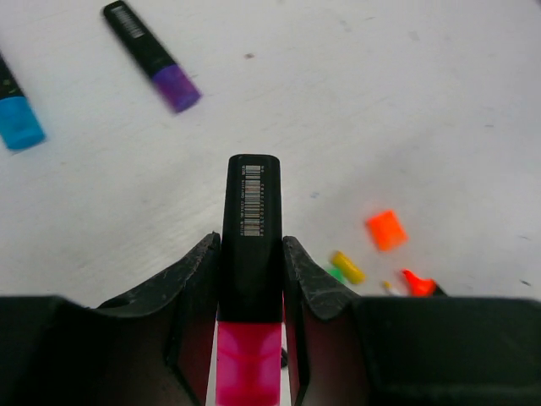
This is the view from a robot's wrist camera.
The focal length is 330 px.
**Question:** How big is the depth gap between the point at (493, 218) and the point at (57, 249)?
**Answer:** 10 centimetres.

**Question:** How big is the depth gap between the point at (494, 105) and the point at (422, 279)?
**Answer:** 7 centimetres.

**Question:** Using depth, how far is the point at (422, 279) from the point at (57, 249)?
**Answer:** 30 centimetres.

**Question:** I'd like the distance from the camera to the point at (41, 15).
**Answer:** 26 centimetres.

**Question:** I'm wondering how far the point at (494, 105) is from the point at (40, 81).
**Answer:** 44 centimetres.

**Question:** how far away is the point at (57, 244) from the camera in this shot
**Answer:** 23 centimetres.

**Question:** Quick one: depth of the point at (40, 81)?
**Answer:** 25 centimetres.

